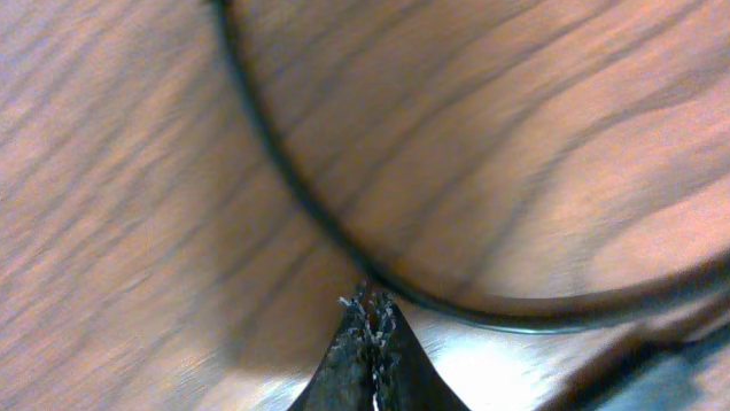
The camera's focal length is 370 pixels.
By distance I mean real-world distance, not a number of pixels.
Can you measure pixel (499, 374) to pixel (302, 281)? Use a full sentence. The actual distance between pixel (499, 374) and pixel (302, 281) is close to 5.8 cm.
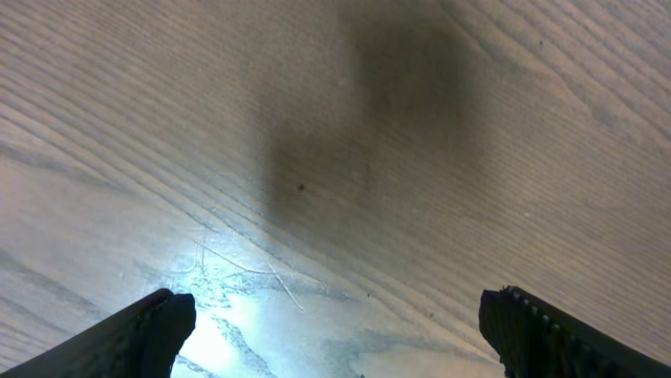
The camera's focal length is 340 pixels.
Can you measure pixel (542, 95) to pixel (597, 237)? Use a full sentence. The actual distance between pixel (542, 95) and pixel (597, 237) is close to 10.5 cm.
